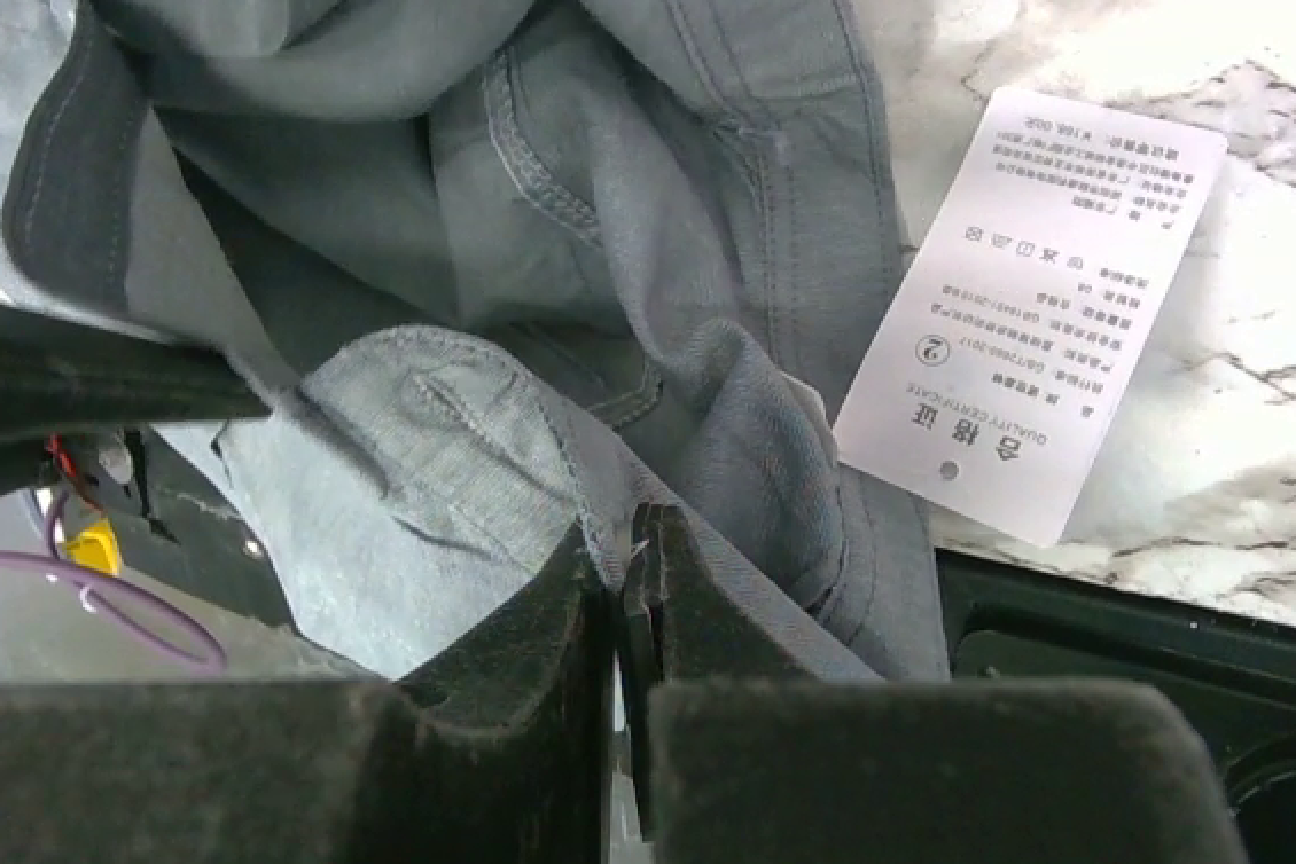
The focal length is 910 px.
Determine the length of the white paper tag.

92 millimeters

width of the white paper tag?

52 millimeters

